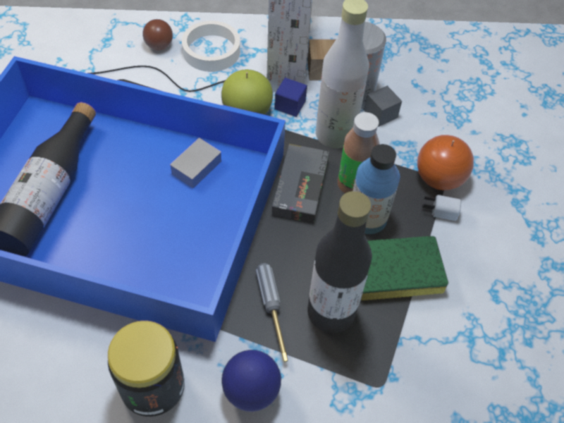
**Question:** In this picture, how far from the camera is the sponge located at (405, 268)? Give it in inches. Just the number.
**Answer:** 33.3

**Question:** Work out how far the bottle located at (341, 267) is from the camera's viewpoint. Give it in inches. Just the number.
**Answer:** 27.5

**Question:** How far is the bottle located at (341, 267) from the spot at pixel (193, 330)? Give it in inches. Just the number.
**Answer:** 8.3

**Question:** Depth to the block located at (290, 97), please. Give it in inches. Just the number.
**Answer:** 38.9

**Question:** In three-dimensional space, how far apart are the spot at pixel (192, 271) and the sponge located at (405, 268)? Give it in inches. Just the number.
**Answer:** 10.5

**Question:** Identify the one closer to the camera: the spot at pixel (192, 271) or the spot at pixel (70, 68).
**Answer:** spot at pixel (192, 271)

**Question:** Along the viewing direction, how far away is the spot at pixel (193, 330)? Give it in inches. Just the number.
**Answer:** 31.5

